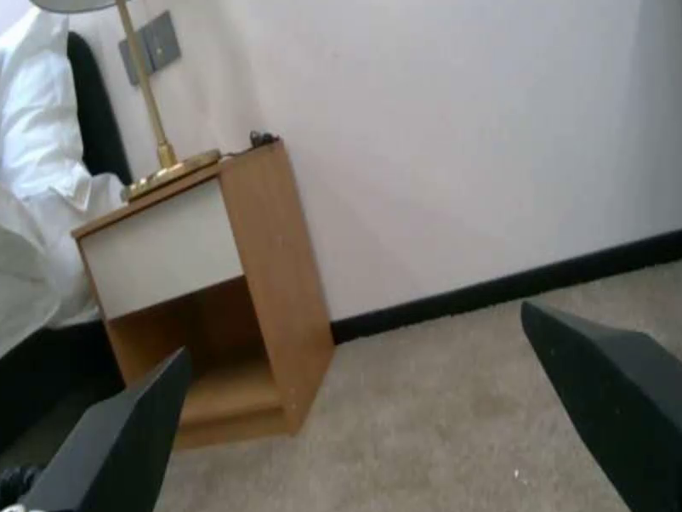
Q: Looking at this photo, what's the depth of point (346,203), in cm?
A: 103.3 cm.
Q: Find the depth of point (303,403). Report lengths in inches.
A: 34.5 in.
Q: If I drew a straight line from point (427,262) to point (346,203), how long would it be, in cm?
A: 22.3 cm.
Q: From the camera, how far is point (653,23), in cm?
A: 79.8 cm.
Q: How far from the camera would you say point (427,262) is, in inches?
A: 39.9 in.
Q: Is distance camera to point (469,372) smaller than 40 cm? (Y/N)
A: N.
